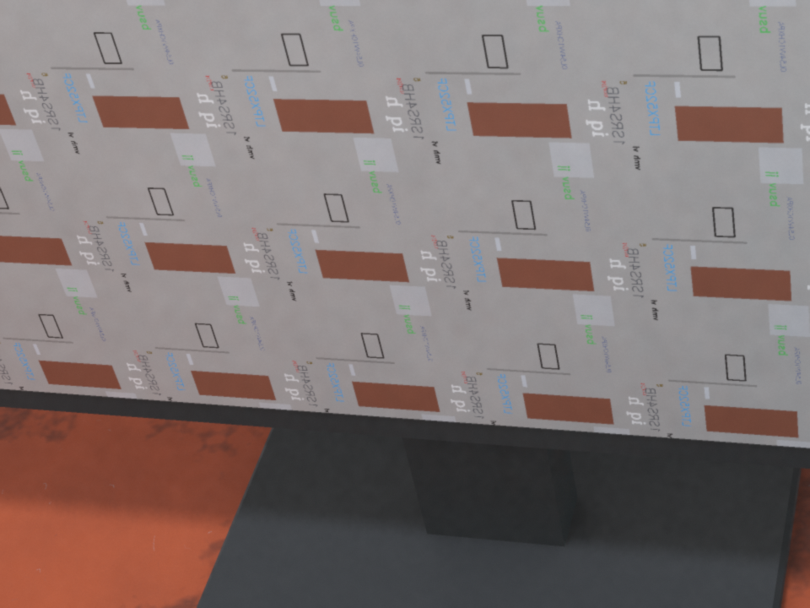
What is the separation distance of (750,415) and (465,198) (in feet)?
0.404

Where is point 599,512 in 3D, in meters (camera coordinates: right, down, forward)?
(0.075, 0.080, 0.713)

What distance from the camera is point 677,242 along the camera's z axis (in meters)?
0.568

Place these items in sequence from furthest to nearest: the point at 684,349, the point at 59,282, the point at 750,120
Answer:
the point at 59,282 > the point at 684,349 > the point at 750,120

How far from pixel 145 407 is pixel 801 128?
28.5 centimetres

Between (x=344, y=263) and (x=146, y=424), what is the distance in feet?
0.743

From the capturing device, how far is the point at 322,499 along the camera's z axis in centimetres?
74.3

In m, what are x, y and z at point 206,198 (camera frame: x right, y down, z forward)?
(-0.066, -0.035, 0.609)

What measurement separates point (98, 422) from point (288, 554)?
0.134 m

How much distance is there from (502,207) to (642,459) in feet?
0.617

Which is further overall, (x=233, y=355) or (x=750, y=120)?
(x=233, y=355)

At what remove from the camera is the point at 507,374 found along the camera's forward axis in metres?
0.630

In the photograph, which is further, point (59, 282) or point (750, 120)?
point (59, 282)

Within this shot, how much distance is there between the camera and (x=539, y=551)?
2.310 ft

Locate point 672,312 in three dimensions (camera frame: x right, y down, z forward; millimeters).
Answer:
(85, 3, 590)

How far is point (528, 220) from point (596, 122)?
4.7cm

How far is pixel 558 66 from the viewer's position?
533 millimetres

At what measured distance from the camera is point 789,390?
1.969 feet

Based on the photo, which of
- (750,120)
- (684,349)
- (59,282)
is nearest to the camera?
(750,120)

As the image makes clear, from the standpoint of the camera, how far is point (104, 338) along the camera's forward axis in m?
0.673

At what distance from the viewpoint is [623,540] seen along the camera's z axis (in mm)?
700

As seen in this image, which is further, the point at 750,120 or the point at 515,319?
the point at 515,319

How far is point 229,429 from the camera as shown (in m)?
0.797
